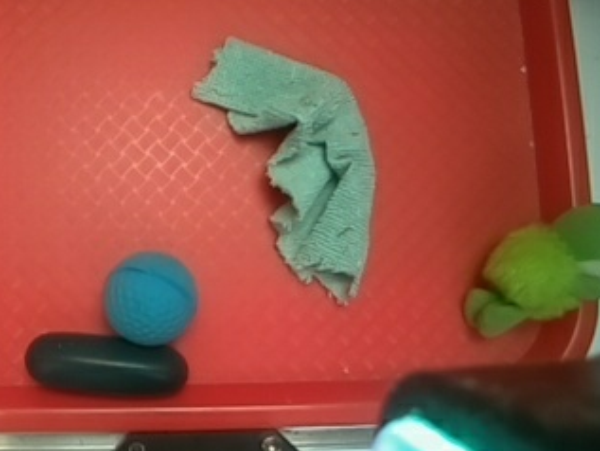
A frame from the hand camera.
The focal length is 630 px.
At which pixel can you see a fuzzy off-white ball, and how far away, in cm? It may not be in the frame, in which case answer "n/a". n/a
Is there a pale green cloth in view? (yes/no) Yes.
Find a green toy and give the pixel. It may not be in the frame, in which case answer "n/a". (x=549, y=268)
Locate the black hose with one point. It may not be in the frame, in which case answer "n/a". n/a
